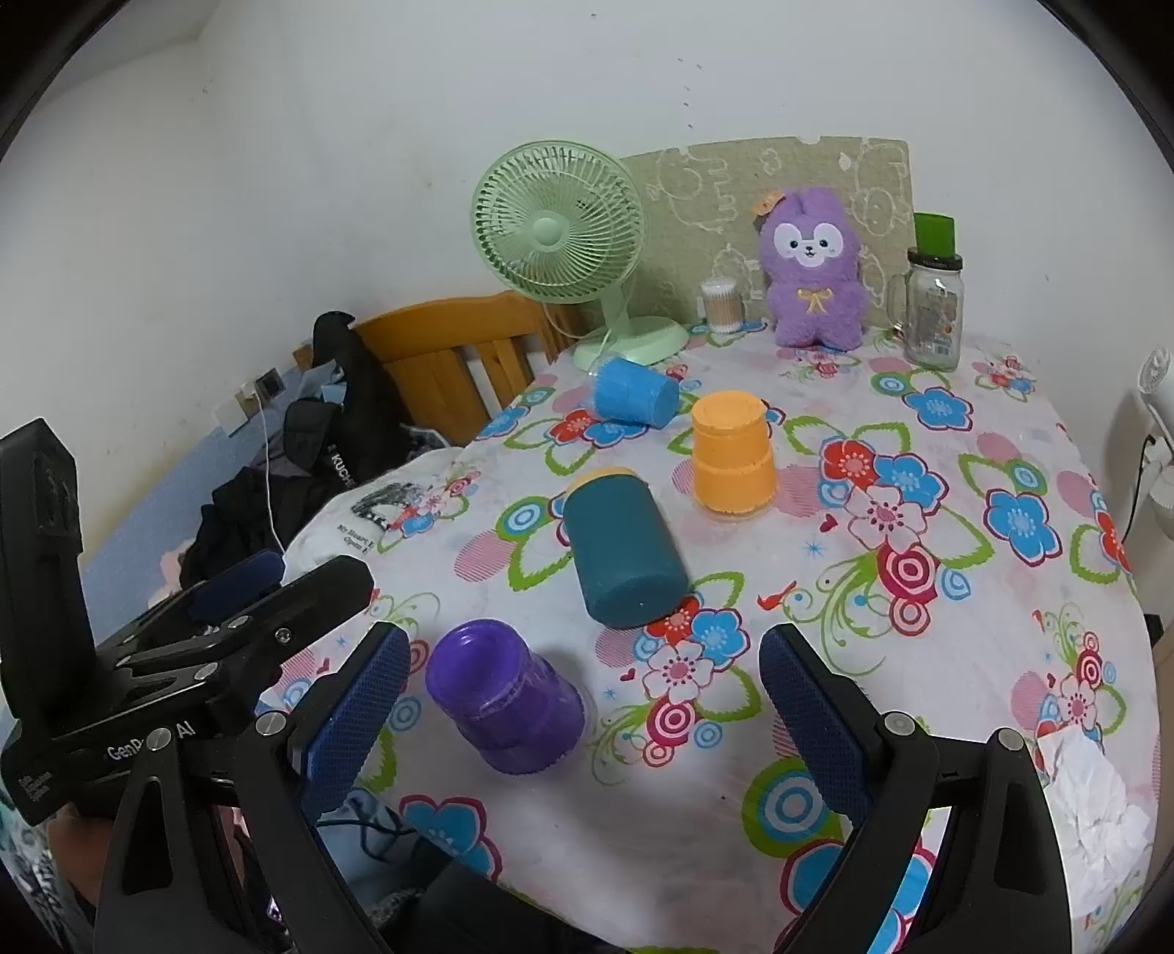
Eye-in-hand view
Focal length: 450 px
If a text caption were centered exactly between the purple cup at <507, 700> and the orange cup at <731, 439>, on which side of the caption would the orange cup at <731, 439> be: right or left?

right

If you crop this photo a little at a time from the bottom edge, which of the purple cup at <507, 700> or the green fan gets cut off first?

the purple cup

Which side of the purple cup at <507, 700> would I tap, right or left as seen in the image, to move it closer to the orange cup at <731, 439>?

left

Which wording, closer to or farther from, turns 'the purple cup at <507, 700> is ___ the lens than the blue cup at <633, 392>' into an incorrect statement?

farther from

